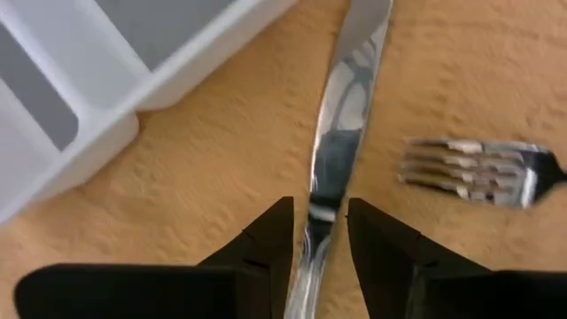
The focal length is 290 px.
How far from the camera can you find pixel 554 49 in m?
0.10

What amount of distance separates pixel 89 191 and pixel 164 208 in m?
0.04

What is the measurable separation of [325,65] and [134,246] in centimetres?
11.6

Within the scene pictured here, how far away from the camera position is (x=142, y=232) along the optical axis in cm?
12.9

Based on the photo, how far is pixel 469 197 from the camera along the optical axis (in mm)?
107

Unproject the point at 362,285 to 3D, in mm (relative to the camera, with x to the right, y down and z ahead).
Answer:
(24, 38, 88)

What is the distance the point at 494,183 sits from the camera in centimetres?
10.5

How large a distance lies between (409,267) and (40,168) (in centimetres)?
15.2

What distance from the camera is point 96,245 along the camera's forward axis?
132mm

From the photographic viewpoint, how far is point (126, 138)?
0.12m

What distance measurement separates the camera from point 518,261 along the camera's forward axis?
11.2 centimetres

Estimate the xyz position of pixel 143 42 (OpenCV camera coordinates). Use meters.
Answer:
(-0.062, -0.052, 0.123)

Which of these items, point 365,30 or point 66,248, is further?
point 66,248

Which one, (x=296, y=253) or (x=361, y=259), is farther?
(x=296, y=253)

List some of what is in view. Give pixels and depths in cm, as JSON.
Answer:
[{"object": "table knife", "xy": [341, 115], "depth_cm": 11.2}, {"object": "fork", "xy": [479, 170], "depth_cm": 10.6}]

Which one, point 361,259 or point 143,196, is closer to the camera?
point 361,259

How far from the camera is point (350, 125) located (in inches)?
4.38

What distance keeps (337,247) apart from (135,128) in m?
0.10
